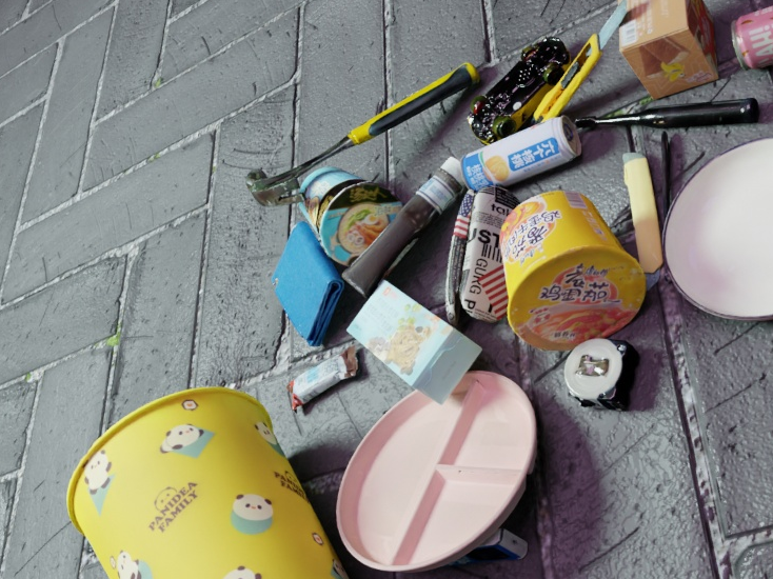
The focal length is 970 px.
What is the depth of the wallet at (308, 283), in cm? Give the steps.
Edge pixels: (300, 222), (316, 346)
Actual span ≈ 15.6 cm
Span in the image = √((316 - 300)² + (346 - 222)²) = 125 px
Distance = focal length · actual span / span in the image = 970 · 15.6 / 125 = 121.1 cm
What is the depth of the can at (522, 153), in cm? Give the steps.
Edge pixels: (464, 179), (578, 133)
Actual span ≈ 14.2 cm
Span in the image = √((578 - 464)² + (179 - 133)²) = 123 px
Distance = focal length · actual span / span in the image = 970 · 14.2 / 123 = 112.0 cm
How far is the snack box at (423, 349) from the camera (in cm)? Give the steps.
Edge pixels: (362, 306), (461, 378)
Actual span ≈ 13.4 cm
Span in the image = √((461 - 362)² + (378 - 306)²) = 122 px
Distance = focal length · actual span / span in the image = 970 · 13.4 / 122 = 106.5 cm
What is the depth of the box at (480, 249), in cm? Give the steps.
Edge pixels: (488, 186), (473, 318)
Actual span ≈ 15.0 cm
Span in the image = √((488 - 473)² + (318 - 186)²) = 133 px
Distance = focal length · actual span / span in the image = 970 · 15.0 / 133 = 109.4 cm
